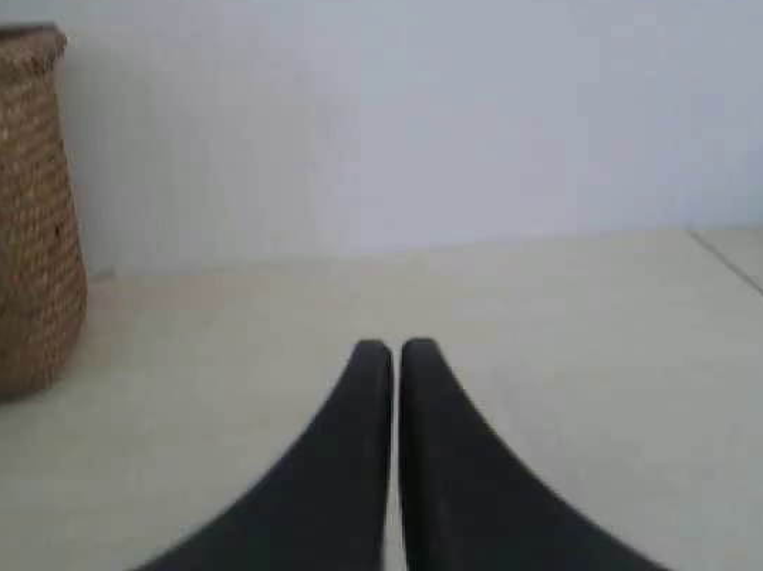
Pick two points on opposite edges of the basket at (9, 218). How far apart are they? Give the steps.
Actual span: about 29.5 cm
Edge pixels: (19, 24), (19, 397)
Apparent span = 397 - 24 = 373 px
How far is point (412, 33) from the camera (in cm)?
62.5
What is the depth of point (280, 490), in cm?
7.2
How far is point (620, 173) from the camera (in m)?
0.693
